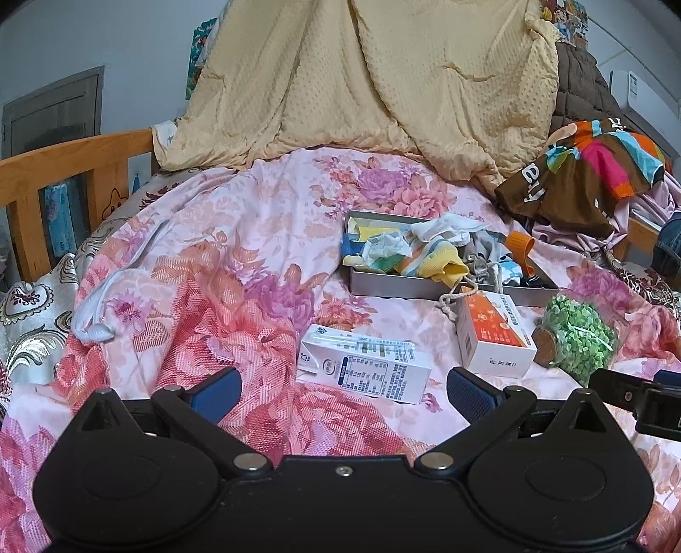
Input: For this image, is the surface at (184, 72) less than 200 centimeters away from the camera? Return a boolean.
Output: true
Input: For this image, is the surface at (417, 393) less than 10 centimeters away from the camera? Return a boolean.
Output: false
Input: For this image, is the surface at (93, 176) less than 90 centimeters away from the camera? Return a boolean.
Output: true
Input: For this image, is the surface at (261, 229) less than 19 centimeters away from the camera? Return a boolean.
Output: false
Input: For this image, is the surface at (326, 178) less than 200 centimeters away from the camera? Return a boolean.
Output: true
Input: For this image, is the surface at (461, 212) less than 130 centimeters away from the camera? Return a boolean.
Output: true
